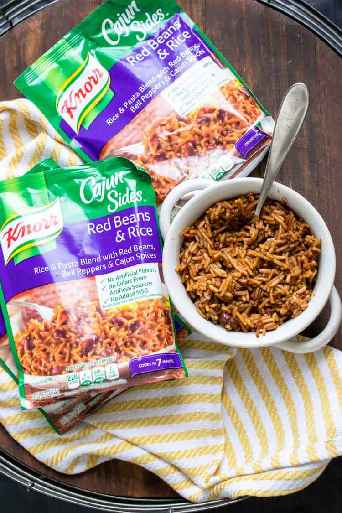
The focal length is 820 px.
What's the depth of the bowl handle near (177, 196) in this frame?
713 mm

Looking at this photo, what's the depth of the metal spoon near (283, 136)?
680 mm

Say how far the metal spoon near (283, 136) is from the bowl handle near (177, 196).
105 mm

